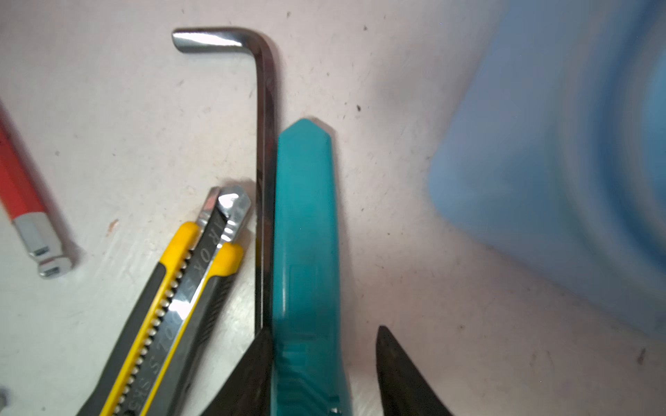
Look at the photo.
Q: If the picture were reflected across its vertical centre line, is the teal utility knife at <306, 234> then to the left or right of the yellow-and-black utility knife at <187, 295>?
A: left
Q: If the gripper must move toward the yellow-and-black utility knife at <187, 295>, should it shift right or left in this view?
A: left
